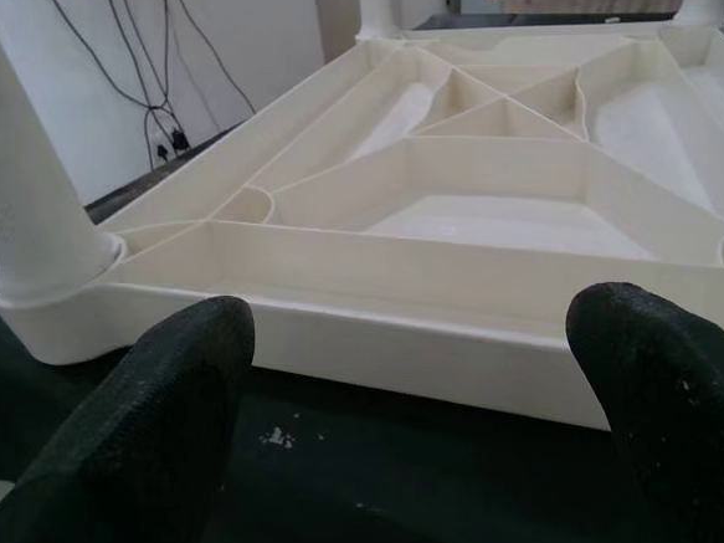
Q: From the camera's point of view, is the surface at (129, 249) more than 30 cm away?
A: No.
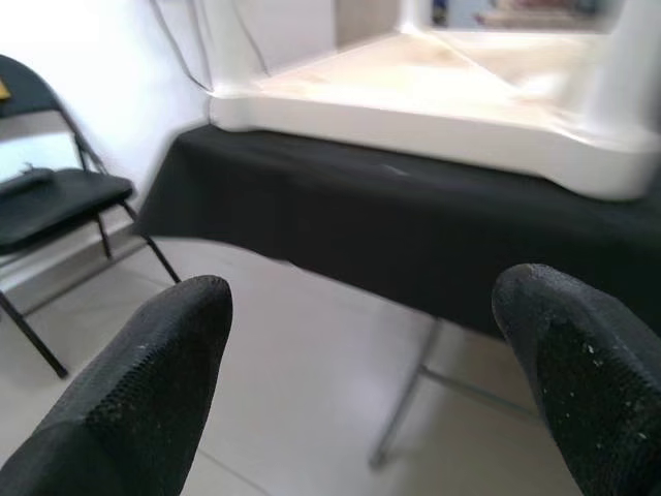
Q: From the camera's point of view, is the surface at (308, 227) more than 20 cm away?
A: Yes.
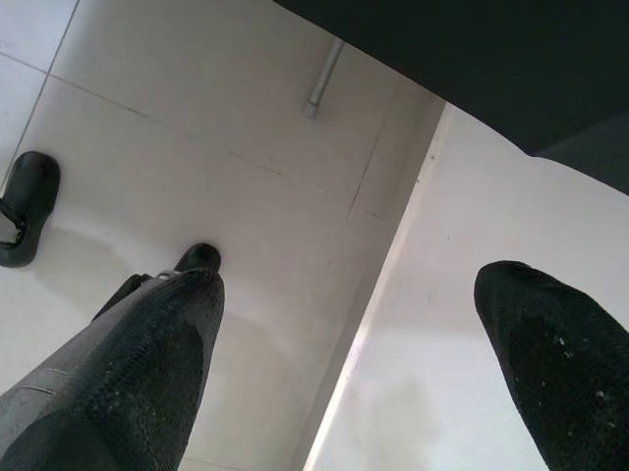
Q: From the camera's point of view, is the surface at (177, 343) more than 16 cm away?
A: No.
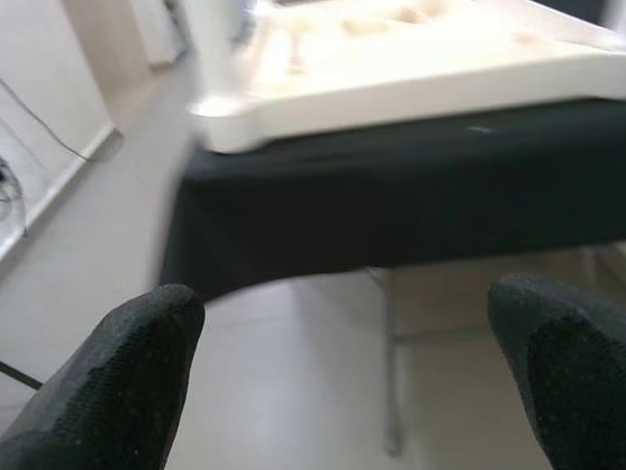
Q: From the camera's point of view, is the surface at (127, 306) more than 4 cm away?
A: Yes.
